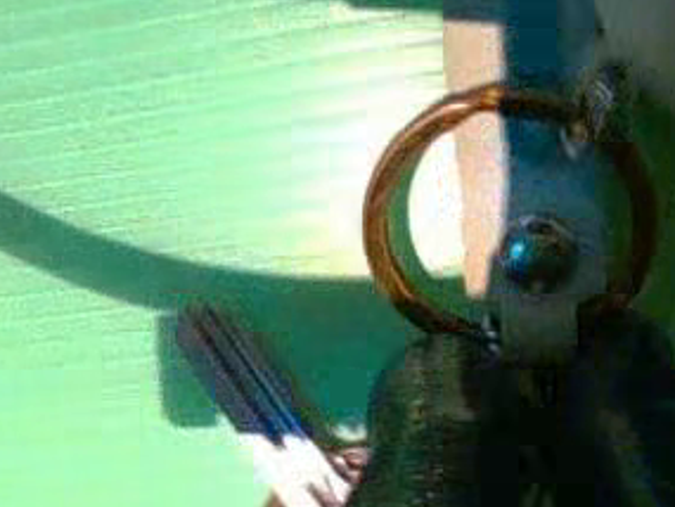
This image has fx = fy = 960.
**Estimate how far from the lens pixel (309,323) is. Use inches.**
about 4.2 inches

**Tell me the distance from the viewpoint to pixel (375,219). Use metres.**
about 0.114 metres

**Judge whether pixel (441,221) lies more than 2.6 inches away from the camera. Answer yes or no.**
yes

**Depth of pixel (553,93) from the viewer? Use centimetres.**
about 8.9 centimetres

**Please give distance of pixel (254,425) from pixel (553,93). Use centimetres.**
about 5.2 centimetres

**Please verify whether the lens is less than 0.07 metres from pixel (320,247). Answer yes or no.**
no

